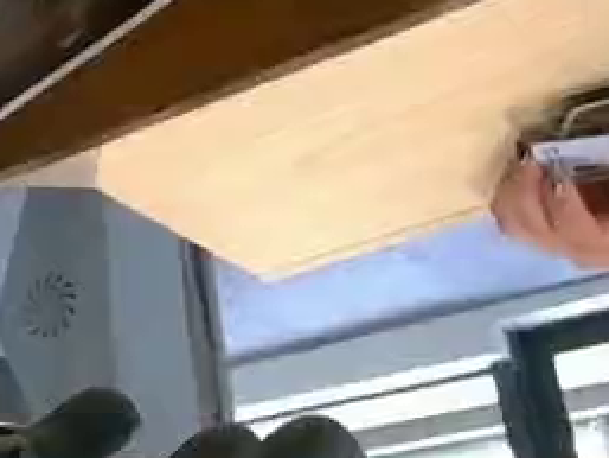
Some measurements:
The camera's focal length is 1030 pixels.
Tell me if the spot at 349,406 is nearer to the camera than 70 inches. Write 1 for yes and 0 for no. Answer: 0
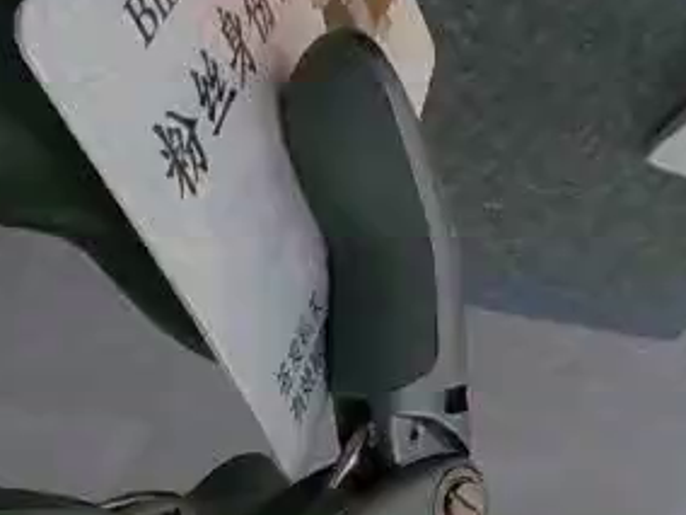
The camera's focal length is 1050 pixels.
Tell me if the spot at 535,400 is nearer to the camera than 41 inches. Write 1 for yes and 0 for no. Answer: 0
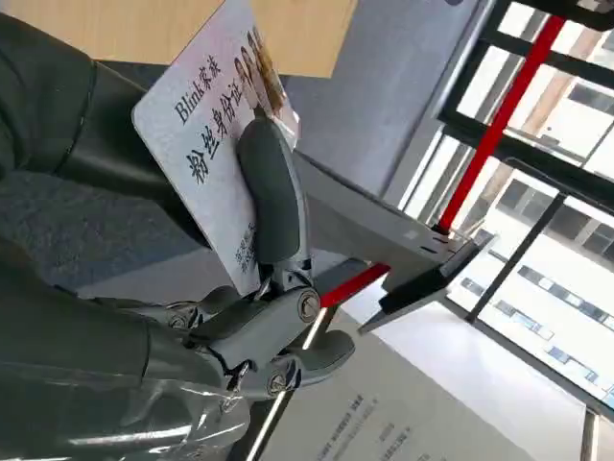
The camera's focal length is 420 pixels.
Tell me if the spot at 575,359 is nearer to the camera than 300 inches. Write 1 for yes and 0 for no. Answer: 1
